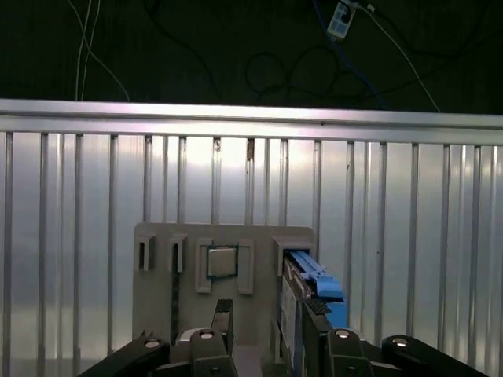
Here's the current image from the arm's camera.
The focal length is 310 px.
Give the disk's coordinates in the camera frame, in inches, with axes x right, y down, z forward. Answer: (1.8, 2.7, 8.9)
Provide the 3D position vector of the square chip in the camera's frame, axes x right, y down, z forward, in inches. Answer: (-1.2, 3.1, 13.8)
